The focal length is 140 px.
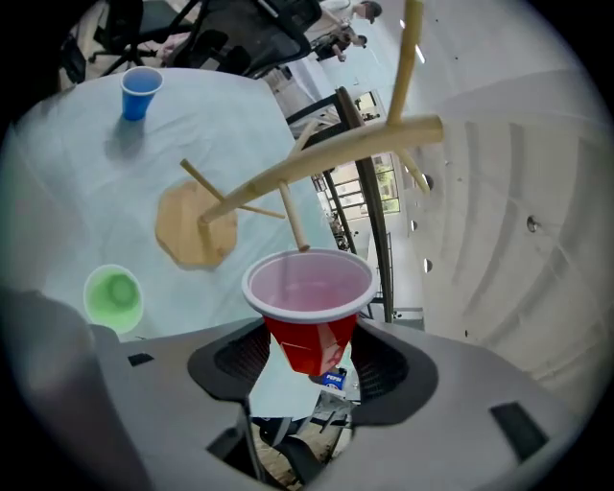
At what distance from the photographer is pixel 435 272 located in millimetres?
4852

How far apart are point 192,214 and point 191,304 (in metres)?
0.161

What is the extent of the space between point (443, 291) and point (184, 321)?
6857mm

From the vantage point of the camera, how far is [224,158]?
27.5 centimetres

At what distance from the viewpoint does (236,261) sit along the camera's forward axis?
29.8 cm

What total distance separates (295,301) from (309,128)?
0.530ft

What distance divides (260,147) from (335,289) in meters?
0.464

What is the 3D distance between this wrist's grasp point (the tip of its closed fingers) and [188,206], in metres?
0.264

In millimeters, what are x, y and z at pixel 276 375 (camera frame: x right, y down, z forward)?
(-104, 383, 345)

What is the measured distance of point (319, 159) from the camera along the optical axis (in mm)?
97

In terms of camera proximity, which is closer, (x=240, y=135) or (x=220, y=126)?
(x=220, y=126)

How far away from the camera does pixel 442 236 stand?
4.647m

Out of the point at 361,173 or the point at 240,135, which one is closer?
the point at 240,135

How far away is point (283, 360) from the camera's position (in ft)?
1.237

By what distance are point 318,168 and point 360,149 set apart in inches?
1.35

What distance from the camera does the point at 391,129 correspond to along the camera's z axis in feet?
0.221

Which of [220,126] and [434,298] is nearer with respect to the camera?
[220,126]

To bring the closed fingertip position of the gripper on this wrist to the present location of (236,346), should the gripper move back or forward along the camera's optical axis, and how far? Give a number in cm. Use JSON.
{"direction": "back", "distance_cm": 4.9}

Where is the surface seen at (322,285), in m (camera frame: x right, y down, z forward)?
(0.008, 0.027, 0.101)

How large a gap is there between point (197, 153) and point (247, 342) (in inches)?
13.79

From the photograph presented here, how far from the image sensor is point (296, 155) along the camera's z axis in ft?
0.343

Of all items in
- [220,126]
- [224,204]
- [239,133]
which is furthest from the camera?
[239,133]

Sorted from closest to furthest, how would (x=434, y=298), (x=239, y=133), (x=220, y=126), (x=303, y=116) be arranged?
(x=220, y=126) → (x=239, y=133) → (x=303, y=116) → (x=434, y=298)

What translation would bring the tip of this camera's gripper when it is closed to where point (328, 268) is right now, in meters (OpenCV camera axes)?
(0.019, -0.039, -0.006)

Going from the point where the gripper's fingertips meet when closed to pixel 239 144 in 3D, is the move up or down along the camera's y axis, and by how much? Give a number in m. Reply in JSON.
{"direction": "up", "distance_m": 0.324}

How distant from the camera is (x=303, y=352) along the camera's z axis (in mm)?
80

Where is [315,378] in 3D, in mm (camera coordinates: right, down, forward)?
(14, 524, 464)
